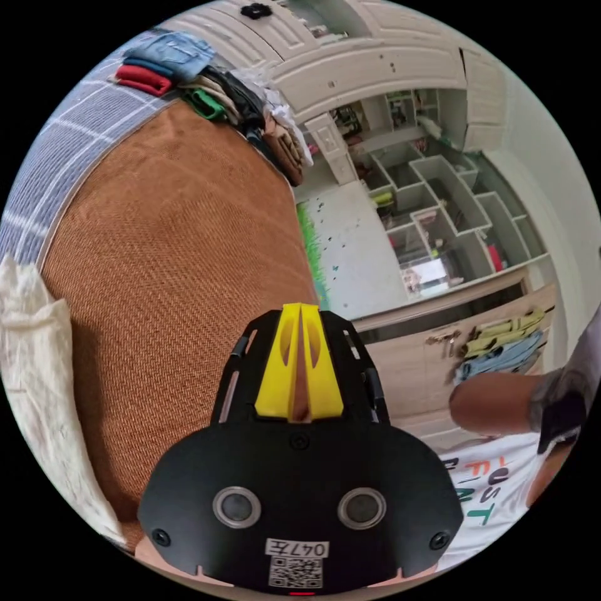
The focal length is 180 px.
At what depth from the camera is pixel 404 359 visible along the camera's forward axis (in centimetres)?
197.6

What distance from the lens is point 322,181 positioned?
3.100 meters

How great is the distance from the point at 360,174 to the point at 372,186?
0.372 metres

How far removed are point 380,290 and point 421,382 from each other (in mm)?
1449

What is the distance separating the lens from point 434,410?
192.8cm

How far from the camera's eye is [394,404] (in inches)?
84.06

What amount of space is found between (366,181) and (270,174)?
312.7 centimetres

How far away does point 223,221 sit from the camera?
57.6cm

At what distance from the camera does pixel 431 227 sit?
239.0 cm

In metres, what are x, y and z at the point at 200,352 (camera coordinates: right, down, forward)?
(-0.253, 0.117, 0.385)

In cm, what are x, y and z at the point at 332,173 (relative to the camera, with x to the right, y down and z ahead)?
(62.1, -271.0, 298.7)

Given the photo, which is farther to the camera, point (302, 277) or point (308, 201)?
point (308, 201)

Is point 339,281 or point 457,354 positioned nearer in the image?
point 457,354

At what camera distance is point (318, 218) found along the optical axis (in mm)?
3118

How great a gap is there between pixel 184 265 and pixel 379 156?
4568 millimetres

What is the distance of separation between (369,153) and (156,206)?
4.306 metres

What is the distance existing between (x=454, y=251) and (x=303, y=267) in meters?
2.800

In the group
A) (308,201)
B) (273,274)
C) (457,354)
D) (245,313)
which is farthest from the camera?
(308,201)

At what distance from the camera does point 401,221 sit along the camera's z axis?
2.740 m

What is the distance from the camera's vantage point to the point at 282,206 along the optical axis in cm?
110.9

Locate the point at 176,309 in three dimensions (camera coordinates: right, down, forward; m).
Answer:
(-0.303, 0.009, 0.363)

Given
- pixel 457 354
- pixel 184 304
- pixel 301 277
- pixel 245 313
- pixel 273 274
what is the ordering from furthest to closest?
pixel 457 354, pixel 301 277, pixel 273 274, pixel 245 313, pixel 184 304

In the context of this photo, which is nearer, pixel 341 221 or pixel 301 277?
pixel 301 277
